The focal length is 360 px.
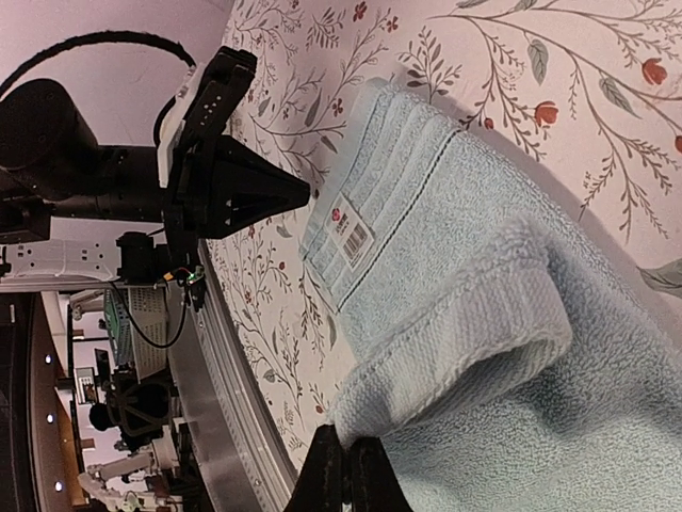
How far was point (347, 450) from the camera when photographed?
84 millimetres

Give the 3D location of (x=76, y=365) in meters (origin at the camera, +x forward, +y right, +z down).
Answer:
(2.847, -2.668, 1.119)

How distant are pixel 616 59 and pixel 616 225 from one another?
6.9 centimetres

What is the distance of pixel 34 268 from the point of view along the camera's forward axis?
0.377 metres

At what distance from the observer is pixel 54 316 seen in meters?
3.321

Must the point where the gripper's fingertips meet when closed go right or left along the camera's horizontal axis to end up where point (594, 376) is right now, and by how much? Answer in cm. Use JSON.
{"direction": "right", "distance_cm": 9.0}

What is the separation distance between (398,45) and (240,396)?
1.436 ft

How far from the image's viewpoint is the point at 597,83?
11.2 cm

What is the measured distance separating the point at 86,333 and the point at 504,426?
4281mm

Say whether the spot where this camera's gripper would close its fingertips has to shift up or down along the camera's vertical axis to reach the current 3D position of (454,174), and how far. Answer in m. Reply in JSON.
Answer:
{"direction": "up", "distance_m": 0.090}

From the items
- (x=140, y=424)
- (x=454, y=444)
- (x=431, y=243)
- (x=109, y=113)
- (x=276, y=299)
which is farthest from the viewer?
(x=140, y=424)

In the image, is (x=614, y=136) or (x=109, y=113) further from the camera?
(x=109, y=113)

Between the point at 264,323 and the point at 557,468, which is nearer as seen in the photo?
the point at 557,468

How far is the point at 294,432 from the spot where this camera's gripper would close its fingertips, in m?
0.266

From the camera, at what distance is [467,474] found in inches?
5.73

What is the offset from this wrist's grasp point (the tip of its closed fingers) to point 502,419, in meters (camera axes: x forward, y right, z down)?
(0.039, 0.066, 0.018)

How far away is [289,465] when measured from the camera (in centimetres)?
35.9

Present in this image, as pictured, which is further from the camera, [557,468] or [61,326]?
[61,326]

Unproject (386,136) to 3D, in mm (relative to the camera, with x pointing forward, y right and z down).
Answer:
(204, 25, -68)

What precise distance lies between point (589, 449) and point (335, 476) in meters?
0.109

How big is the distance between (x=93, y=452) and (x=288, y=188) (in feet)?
11.378

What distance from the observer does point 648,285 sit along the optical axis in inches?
4.02

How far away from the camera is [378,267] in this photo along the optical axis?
0.215 meters

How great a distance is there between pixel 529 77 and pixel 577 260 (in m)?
0.087

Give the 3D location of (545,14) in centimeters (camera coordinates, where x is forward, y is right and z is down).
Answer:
(12.5, 9.4, -11.1)

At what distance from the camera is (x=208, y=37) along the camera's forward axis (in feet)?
1.826

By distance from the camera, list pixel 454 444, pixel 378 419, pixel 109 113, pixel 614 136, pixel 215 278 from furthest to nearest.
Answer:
1. pixel 109 113
2. pixel 215 278
3. pixel 454 444
4. pixel 614 136
5. pixel 378 419
